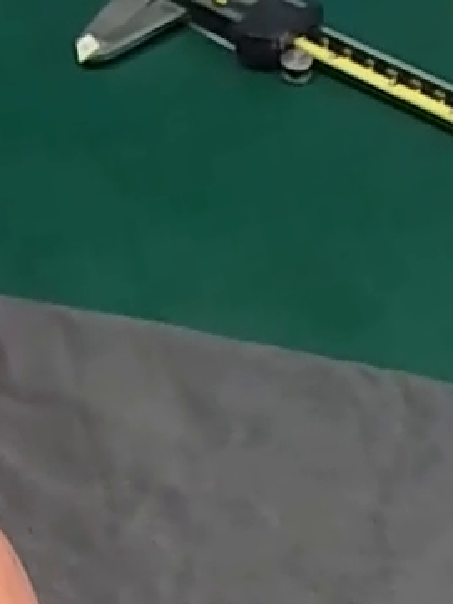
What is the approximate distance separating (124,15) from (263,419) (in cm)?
18.3

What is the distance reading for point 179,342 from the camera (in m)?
0.285

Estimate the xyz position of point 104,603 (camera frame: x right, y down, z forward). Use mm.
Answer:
(-30, 75, 242)

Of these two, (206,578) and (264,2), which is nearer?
(206,578)

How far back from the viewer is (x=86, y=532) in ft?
0.830

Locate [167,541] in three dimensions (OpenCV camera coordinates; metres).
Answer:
(-0.015, 0.062, 0.250)

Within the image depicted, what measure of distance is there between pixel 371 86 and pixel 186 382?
140 millimetres

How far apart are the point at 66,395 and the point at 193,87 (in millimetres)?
143

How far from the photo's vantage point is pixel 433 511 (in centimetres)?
24.5

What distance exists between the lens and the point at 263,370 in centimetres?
27.5

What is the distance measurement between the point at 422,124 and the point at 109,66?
120mm

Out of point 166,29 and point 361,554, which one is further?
point 166,29

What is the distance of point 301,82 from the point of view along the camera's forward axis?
35.8 centimetres

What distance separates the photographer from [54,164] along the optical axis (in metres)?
0.358

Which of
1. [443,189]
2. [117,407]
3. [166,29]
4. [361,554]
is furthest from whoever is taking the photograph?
[166,29]

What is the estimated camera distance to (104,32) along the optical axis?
14.52 inches

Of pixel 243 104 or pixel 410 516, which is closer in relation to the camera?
pixel 410 516

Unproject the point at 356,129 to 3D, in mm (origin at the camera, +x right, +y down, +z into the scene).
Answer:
(48, -62, 349)

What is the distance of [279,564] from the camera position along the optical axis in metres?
0.243

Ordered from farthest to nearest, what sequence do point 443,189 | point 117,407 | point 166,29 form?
point 166,29
point 443,189
point 117,407

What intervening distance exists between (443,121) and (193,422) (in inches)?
5.77

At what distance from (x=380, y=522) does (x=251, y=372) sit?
5.8 centimetres

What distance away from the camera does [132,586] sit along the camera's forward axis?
24.4cm
